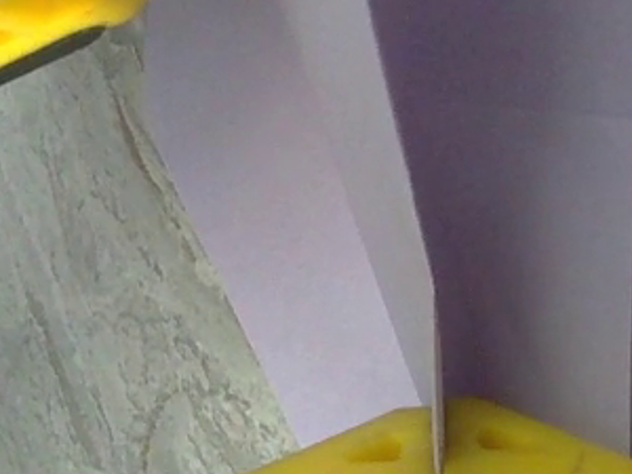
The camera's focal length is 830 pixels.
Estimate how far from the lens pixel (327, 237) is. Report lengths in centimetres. Roughly 11.7 centimetres.
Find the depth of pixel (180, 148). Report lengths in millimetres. Roughly 145 millimetres.
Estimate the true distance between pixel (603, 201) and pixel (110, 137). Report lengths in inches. Roughly 4.3 inches.
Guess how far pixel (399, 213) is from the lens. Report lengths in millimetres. Roughly 106 millimetres.
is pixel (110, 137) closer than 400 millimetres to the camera Yes.
